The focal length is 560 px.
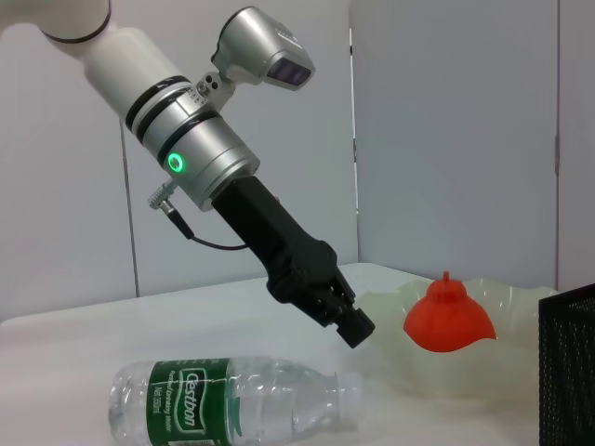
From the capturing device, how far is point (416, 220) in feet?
3.02

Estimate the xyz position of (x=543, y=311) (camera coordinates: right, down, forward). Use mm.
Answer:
(144, 53, 343)

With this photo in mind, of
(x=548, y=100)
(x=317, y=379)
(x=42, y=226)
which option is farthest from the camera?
(x=42, y=226)

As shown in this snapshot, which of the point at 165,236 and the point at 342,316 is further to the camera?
the point at 165,236

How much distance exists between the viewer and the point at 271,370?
0.40 meters

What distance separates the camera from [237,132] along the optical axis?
3.039 feet

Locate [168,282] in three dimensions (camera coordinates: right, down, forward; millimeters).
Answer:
(-216, 94, 902)

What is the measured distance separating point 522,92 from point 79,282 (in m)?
0.67

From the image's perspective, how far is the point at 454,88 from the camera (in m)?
0.82

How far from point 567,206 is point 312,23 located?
1.707 ft

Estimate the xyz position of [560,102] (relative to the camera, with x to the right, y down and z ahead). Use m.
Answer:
(0.308, -0.146, 0.682)

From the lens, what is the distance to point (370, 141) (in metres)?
1.00

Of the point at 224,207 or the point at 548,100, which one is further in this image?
the point at 548,100

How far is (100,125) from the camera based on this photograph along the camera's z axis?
82.8 centimetres

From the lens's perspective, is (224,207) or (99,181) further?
(99,181)

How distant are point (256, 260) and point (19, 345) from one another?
1.309 feet

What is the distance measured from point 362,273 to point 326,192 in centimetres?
16.5

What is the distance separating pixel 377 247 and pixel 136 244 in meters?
0.42

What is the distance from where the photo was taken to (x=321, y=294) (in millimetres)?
405

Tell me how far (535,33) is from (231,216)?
49.8 cm

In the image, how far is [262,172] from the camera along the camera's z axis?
0.95 m

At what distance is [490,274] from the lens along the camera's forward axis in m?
0.80

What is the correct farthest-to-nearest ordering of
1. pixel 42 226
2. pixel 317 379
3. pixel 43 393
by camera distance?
pixel 42 226
pixel 43 393
pixel 317 379
